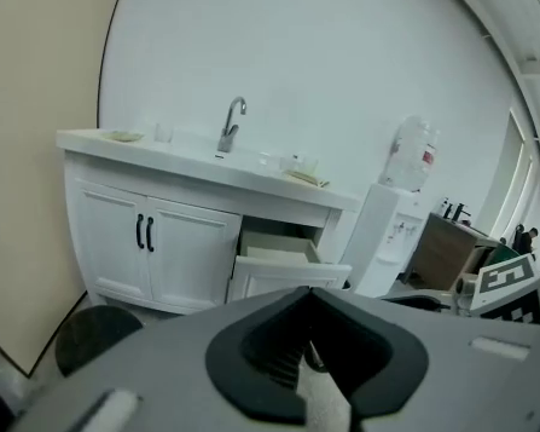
Measure the point at [274, 183] to the point at [307, 170], straight line. I need it in cm. No need to be exact. Answer in JSON. Answer: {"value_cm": 43}
In the actual world, the point at [242, 39] is how far from the point at [169, 212], in cm? No need to be exact. Answer in JSON. Answer: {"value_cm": 87}
Please report how much more distance separates the camera from the point at [158, 268] than from the point at [274, 183]. I need it in cm. No need to be exact. Answer in JSON. Answer: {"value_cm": 13}
Pick the farther one: the point at [173, 97] or the point at [344, 232]. Answer in JSON. Answer: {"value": "point at [344, 232]"}
Of the point at [169, 212] and the point at [242, 39], which sits deeper in the scene? Answer in JSON. Answer: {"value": "point at [242, 39]"}
dist the point at [158, 268] to the point at [173, 97], in cm? No need to be exact. Answer in JSON. Answer: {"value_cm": 77}
How far off is the point at [307, 170] from whoever took this picture, in cm? No need to be exact. Answer in JSON. Answer: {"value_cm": 87}
